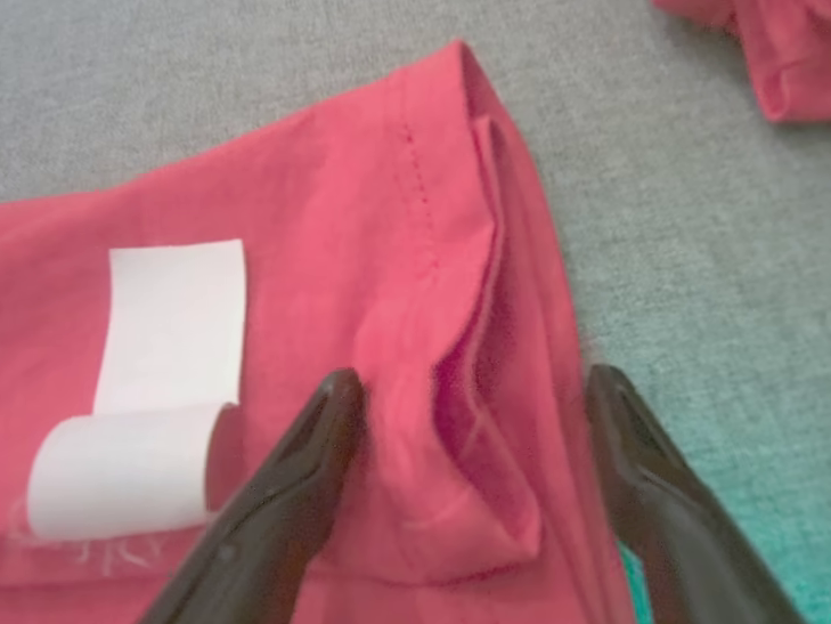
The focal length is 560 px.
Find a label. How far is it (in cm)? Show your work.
Pixel: (173, 329)
Opposite edges: (108, 537), (182, 245)
Size in the image = √((182 − 108)² + (537 − 245)²) = 301 px
Physical size ≈ 5.9 cm
Distance = focal length × physical size ÷ size in the image = 560 × 5.9 ÷ 301 = 11.0 cm
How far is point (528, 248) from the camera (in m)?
0.108
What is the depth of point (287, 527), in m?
0.074
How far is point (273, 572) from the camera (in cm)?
7.0
